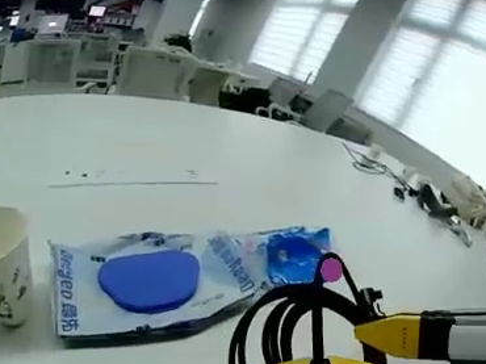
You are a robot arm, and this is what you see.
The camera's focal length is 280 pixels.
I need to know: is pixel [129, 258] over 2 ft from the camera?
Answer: Nope.
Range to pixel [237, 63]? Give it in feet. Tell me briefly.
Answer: Around 12 ft.
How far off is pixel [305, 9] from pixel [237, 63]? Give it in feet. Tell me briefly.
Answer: ~4 ft
